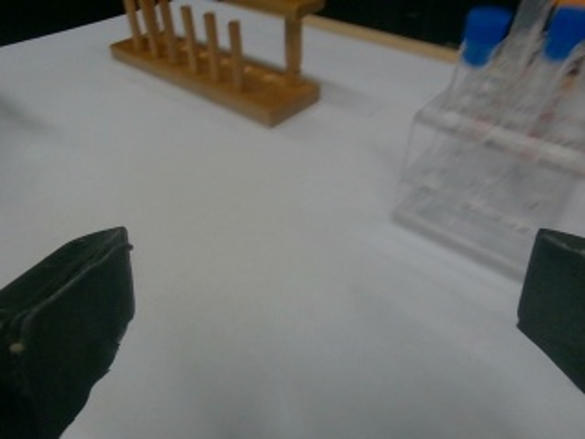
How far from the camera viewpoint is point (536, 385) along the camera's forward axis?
0.17 m

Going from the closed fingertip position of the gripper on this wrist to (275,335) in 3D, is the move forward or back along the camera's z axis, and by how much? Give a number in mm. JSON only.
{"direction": "forward", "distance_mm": 74}

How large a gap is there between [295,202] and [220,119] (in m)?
0.13

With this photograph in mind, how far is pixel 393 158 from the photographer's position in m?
0.29

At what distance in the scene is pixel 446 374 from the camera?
17.3 centimetres

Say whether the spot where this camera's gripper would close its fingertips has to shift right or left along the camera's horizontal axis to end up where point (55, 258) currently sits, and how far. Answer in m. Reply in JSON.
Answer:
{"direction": "left", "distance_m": 0.049}

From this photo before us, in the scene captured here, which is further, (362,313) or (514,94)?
(514,94)

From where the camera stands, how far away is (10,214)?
247mm

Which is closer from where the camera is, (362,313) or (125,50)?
(362,313)

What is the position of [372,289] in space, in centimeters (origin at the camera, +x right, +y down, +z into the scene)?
(4.1, 3.6, 20.6)

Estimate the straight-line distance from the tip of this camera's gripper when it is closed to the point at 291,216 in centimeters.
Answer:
13.6

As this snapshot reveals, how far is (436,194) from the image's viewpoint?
0.726 feet

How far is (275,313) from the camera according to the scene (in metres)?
0.20

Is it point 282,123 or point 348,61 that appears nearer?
point 282,123

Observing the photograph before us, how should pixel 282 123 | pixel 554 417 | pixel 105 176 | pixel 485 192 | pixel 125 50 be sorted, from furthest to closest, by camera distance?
pixel 125 50, pixel 282 123, pixel 105 176, pixel 485 192, pixel 554 417

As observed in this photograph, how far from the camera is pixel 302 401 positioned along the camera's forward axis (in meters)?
0.16

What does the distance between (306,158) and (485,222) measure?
5.18 inches

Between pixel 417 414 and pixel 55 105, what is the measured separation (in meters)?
0.38

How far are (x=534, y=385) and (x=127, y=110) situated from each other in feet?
1.16

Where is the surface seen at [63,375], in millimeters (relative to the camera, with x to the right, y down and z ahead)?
(-36, 25, 62)

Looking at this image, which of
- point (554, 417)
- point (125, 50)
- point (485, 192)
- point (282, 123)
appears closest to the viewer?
point (554, 417)

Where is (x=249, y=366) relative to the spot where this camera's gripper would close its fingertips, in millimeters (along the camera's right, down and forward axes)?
(-26, 59, 62)

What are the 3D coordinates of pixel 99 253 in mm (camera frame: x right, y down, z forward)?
(-36, 6, 73)

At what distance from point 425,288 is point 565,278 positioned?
0.13 meters

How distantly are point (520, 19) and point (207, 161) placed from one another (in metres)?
0.22

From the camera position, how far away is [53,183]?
272 millimetres

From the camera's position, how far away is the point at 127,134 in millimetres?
320
